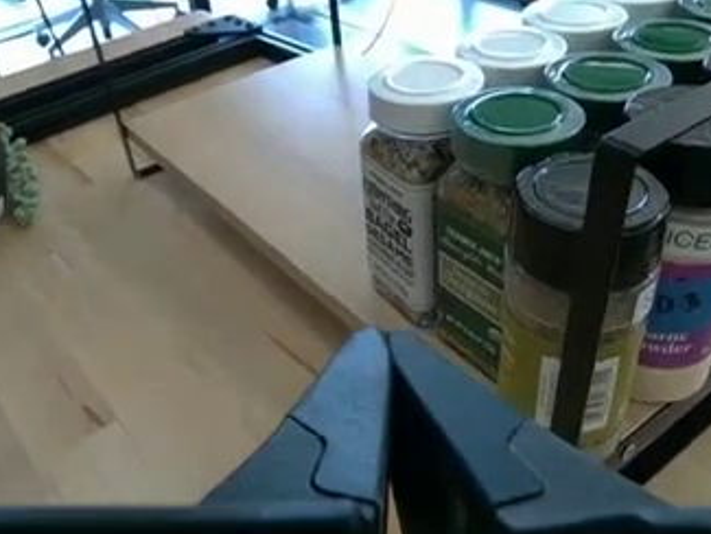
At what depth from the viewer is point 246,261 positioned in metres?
0.444

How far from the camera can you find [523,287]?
22.0 centimetres

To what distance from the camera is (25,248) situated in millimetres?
472

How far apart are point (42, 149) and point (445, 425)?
0.592 meters

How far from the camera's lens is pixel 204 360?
378mm

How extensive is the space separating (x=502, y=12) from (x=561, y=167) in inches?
115.72

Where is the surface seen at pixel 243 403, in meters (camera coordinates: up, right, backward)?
(-0.067, -0.055, -0.352)

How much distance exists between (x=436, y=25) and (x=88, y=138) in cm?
249.6

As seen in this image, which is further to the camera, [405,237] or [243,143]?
[243,143]

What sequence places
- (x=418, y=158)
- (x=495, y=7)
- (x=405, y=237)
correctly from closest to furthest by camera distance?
(x=418, y=158)
(x=405, y=237)
(x=495, y=7)

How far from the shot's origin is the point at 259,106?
1.694 ft

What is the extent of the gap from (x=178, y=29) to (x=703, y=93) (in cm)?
66.8

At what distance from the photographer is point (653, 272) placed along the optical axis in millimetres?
213

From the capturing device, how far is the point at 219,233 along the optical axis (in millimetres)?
470

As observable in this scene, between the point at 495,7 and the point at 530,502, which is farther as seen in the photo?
the point at 495,7

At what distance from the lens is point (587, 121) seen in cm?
24.8

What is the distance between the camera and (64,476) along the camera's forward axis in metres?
0.324

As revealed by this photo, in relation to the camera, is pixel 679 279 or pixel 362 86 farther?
pixel 362 86

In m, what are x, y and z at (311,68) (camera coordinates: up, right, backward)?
(0.160, -0.036, -0.564)

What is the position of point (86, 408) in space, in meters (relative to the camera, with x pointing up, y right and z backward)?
(-0.071, -0.137, -0.357)

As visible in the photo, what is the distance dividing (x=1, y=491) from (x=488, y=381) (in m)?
0.224

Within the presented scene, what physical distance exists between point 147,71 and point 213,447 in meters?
0.447

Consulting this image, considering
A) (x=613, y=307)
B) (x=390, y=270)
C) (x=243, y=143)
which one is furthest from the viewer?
(x=243, y=143)
